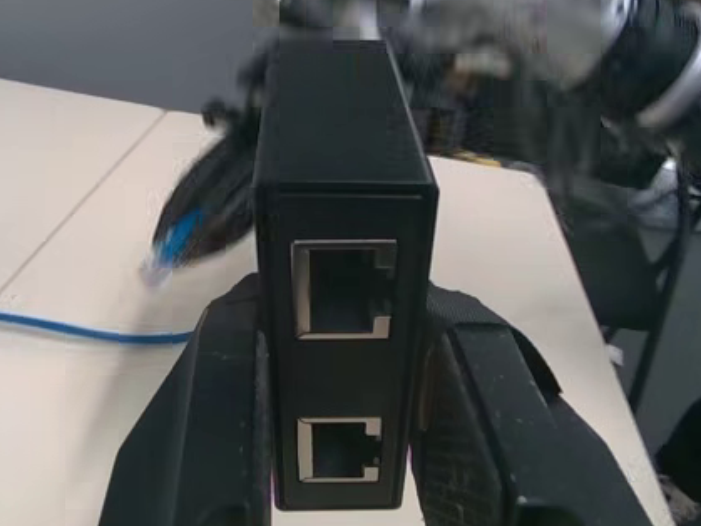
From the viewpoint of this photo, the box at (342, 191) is 0.073m away.
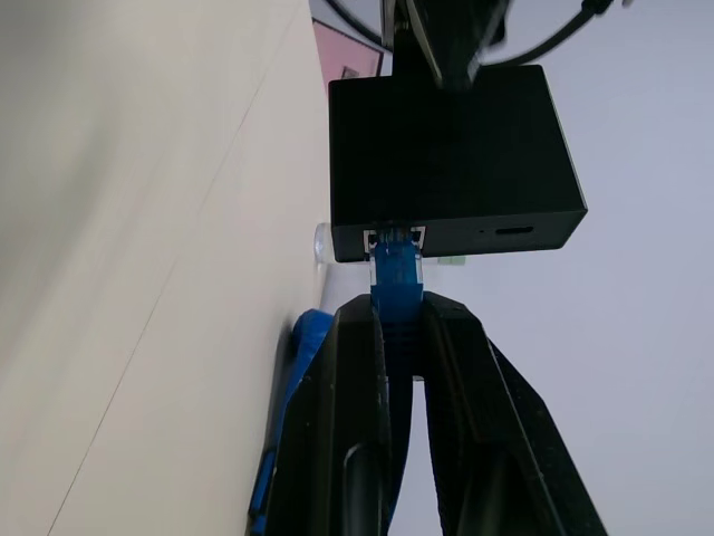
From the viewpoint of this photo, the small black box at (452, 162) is 0.102m away.
